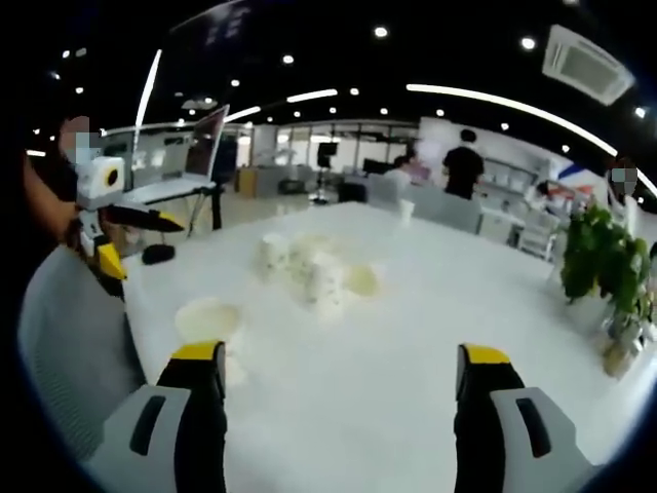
What depth does the camera see the lone cup seen at (209, 321) at in cm? Digits only. 19.0
Looking at this photo, is the point at (419, 333) or the point at (351, 225) farther from where the picture was taken? point at (351, 225)
Between the point at (301, 228) and the point at (439, 342), which is further from where the shot was taken? point at (301, 228)
Less than 63 centimetres between the lens and the point at (332, 261)? yes
